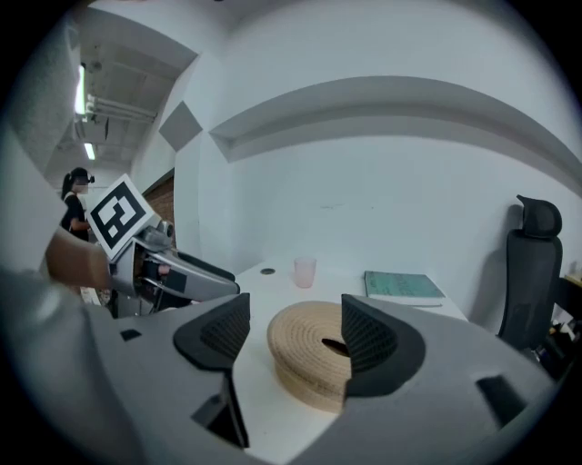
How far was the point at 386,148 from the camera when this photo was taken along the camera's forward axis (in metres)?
0.42

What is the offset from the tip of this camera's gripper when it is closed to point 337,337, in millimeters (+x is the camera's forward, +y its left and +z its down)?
(54, -73, 104)

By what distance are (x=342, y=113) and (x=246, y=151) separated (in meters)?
0.52

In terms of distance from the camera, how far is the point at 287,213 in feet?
2.05

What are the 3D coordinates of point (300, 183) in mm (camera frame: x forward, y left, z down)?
(583, -37, -194)

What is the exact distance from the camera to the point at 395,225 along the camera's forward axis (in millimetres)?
443

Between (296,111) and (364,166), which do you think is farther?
(296,111)

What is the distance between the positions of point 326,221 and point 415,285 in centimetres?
41.1

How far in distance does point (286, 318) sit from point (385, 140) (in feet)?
2.13

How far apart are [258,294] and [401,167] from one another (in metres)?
0.68

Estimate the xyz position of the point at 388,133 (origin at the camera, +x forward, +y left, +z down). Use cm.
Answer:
(40.6, -37.7, -36.8)

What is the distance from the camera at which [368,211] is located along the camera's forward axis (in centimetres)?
48.0

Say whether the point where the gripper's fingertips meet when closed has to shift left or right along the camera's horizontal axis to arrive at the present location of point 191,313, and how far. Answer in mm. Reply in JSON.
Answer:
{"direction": "left", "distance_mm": 44}

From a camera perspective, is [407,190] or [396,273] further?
[396,273]

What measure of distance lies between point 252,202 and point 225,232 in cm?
25.7

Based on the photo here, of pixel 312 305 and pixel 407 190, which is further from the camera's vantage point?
pixel 407 190

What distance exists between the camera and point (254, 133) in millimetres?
660

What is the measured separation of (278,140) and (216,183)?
416 mm

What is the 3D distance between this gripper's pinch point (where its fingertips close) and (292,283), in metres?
0.42

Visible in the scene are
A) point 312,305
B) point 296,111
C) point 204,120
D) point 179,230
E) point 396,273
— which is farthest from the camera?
point 179,230

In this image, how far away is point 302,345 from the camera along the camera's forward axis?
147 millimetres

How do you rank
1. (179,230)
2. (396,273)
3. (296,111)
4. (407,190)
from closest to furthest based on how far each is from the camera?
(407,190), (396,273), (296,111), (179,230)

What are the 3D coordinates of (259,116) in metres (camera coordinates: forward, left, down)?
(0.541, 0.155, -0.533)

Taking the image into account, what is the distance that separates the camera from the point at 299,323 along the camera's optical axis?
0.19 metres

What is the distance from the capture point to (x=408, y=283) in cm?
37.0

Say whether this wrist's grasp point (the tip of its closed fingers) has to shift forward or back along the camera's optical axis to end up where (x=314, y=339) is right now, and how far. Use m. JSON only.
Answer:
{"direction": "forward", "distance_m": 0.051}

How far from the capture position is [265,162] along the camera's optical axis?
0.65 metres
